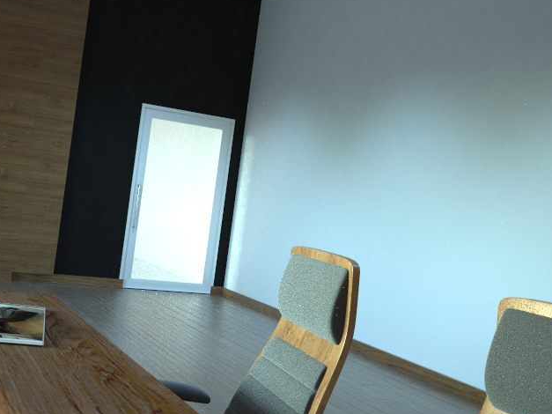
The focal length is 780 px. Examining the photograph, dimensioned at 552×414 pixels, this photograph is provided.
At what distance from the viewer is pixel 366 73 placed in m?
7.39

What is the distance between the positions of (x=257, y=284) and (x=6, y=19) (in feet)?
13.0

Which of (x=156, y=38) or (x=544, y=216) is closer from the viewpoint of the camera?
(x=544, y=216)

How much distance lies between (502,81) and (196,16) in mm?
4517

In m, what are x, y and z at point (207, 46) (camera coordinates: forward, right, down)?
(9.33, -0.83, -1.94)

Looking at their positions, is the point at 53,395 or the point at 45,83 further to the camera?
the point at 45,83

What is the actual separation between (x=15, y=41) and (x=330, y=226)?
3.89 meters

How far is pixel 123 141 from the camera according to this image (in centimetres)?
893

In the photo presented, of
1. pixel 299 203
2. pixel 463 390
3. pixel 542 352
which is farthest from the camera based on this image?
pixel 299 203

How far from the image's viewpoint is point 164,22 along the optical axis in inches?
357

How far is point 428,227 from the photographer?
636 centimetres

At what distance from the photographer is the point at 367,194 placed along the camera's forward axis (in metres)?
7.16

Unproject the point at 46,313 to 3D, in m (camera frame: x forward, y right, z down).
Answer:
(2.40, -0.71, 0.33)

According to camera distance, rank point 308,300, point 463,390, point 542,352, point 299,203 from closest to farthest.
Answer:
1. point 542,352
2. point 308,300
3. point 463,390
4. point 299,203

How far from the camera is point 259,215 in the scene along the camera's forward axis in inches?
355

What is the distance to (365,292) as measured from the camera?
23.0 ft

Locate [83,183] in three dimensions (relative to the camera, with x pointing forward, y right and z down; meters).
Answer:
(8.74, -2.18, -0.26)

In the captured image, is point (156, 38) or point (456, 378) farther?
point (156, 38)

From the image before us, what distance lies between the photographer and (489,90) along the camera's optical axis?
5913 millimetres

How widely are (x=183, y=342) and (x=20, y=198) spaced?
3.07 m

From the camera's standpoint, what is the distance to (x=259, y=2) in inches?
379

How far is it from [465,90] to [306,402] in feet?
15.6

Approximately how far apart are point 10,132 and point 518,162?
5.29m
